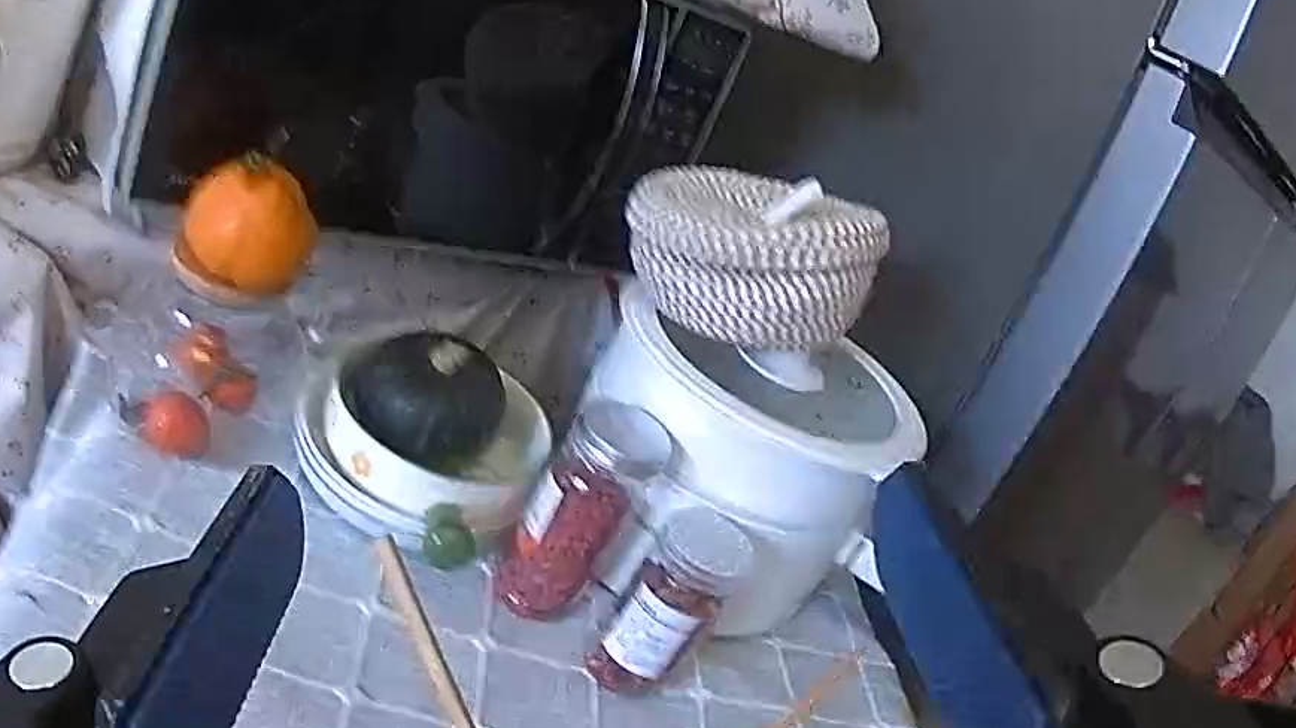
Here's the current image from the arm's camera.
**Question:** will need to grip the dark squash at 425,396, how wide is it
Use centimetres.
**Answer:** 10.2 centimetres.

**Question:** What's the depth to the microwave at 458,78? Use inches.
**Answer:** 25.3 inches.

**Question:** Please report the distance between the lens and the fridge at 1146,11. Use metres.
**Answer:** 0.640 metres.

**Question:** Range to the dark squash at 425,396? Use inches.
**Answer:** 22.5 inches.

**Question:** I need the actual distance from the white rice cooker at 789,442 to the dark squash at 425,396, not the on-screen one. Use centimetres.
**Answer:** 22.8 centimetres.

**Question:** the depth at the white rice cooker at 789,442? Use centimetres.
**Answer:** 52.8 centimetres.

